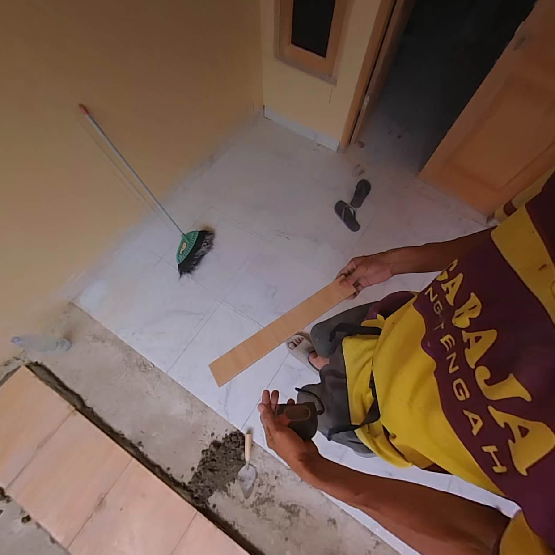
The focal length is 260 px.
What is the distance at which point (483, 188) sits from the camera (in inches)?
67.32

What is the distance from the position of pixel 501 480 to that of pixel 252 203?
187.8 centimetres

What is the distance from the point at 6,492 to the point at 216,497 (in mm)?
975

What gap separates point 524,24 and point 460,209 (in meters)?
1.032

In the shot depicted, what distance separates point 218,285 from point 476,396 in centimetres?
152.2

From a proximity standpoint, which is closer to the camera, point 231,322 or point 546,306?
point 546,306

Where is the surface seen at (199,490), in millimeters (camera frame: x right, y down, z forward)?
(-377, 1034, 1304)

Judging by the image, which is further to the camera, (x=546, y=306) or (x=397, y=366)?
(x=397, y=366)

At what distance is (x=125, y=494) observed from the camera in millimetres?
1278

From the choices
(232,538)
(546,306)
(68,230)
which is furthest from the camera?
(68,230)

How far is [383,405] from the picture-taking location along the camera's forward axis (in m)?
0.433

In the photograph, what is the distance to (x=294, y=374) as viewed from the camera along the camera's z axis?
1.507m

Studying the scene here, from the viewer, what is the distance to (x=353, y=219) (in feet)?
6.103

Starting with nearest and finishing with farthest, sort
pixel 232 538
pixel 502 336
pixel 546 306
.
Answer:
pixel 546 306 < pixel 502 336 < pixel 232 538

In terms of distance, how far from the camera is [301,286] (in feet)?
5.596

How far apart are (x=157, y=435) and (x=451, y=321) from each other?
1.566 m

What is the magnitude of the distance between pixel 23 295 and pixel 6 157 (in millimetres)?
719

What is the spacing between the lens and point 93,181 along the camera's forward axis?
1.341 metres

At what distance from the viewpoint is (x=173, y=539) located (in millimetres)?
1222

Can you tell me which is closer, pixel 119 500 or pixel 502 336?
pixel 502 336

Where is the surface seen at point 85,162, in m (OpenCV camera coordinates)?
(-0.894, -0.542, 1.257)

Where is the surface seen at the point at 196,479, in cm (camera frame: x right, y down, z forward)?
(-39.5, 99.3, 132.0)

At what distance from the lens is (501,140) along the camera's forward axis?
56.64 inches
